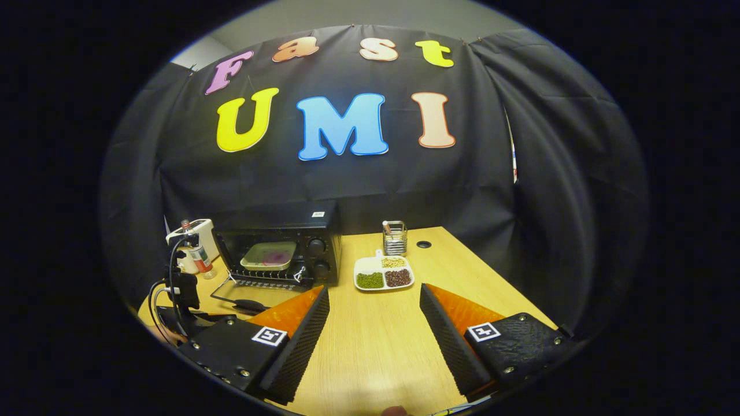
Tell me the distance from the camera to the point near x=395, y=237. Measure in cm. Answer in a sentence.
The distance between the lens and the point near x=395, y=237 is 58.3 centimetres.
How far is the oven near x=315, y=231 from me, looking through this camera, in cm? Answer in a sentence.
The depth of the oven near x=315, y=231 is 39.2 centimetres.
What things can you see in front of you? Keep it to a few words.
Toaster oven, divided dish, metal container, table, colourful letters
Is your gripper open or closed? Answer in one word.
Open
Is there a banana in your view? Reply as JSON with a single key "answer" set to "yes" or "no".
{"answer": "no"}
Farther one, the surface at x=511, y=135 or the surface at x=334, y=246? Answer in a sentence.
Measured from the camera, the farther of the surface at x=511, y=135 and the surface at x=334, y=246 is the surface at x=511, y=135.
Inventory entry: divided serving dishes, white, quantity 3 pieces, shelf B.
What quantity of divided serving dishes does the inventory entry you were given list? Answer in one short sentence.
The entry lists 3 pieces.
